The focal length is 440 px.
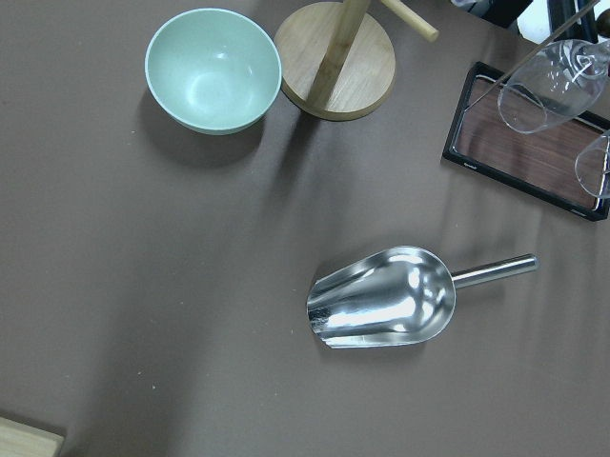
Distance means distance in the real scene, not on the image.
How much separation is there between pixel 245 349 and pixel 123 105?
29.1 centimetres

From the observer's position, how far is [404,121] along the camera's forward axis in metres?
0.525

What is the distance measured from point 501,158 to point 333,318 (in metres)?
0.283

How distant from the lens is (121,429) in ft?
1.342

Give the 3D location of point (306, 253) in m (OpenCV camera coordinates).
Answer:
(0.000, 0.029, 0.473)

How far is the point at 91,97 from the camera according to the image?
0.471 metres

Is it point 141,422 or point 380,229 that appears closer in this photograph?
point 141,422

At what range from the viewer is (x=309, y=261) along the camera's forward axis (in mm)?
471

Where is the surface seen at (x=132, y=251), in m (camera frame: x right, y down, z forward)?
(-0.176, 0.025, 0.444)

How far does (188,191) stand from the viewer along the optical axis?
466 mm

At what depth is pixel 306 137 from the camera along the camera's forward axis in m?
0.501

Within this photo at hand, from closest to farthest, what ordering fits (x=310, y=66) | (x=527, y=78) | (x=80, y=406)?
(x=80, y=406), (x=527, y=78), (x=310, y=66)

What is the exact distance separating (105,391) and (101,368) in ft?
0.070

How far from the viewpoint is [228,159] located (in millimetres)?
481

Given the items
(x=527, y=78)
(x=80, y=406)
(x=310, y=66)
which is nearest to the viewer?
(x=80, y=406)

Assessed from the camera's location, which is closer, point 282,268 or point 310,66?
point 282,268

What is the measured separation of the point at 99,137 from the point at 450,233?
1.303ft

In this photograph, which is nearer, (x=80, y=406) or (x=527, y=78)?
(x=80, y=406)

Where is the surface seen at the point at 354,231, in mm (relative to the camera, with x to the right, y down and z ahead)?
(53, 5, 486)

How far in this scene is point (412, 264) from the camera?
0.452 meters

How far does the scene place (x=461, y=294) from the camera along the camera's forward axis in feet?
1.610

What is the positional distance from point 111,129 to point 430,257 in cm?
35.9

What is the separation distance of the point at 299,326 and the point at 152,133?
25.8cm
